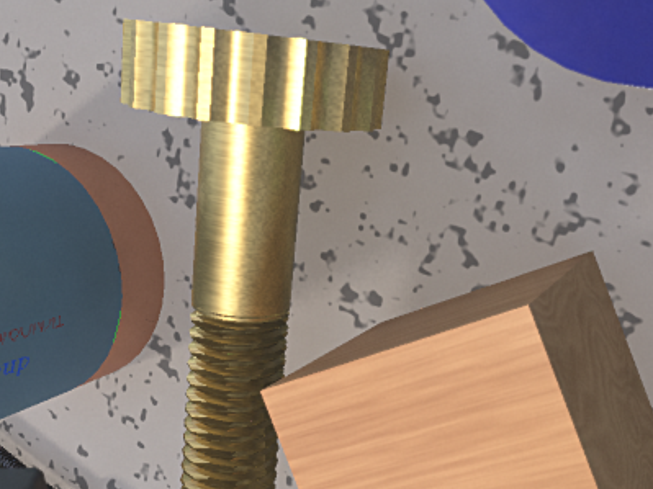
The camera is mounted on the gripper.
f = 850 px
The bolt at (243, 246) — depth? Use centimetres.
15.9
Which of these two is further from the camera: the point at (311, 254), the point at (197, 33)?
point at (311, 254)
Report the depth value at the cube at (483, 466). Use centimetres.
12.5
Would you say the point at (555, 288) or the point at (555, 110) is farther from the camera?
point at (555, 110)
